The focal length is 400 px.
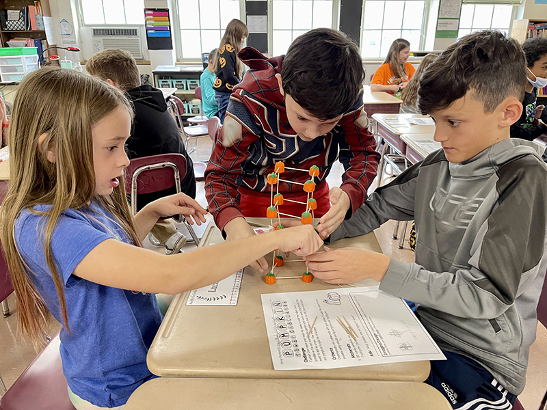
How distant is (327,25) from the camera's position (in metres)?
6.45

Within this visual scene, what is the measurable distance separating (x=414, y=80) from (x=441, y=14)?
3887 millimetres

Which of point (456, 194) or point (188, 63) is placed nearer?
point (456, 194)

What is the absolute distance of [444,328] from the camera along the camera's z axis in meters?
0.97

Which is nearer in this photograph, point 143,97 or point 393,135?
point 143,97

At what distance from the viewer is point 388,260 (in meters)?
0.95

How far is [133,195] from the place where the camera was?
221 cm

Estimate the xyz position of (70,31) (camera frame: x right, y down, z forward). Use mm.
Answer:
(-3088, -2640, 6141)

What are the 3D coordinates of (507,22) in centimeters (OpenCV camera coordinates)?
(371, -291, 641)

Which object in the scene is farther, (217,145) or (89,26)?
(89,26)

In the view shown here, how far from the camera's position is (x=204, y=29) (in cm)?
652

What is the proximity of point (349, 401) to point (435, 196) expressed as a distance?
64 cm

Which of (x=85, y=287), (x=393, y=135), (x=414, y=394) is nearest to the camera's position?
(x=414, y=394)

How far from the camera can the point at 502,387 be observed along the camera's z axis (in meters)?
0.88

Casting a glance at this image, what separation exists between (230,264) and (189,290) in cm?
10

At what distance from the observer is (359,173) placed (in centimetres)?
136

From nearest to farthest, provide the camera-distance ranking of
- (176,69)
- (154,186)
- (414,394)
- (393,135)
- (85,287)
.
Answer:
1. (414,394)
2. (85,287)
3. (154,186)
4. (393,135)
5. (176,69)

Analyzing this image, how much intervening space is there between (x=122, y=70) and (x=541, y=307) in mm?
2459

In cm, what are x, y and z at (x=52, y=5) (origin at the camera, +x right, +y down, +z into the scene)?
(-329, -298, 602)

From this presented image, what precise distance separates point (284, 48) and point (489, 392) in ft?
21.2

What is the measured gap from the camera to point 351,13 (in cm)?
625

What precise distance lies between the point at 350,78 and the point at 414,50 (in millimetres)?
6412

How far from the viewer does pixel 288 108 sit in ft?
3.77
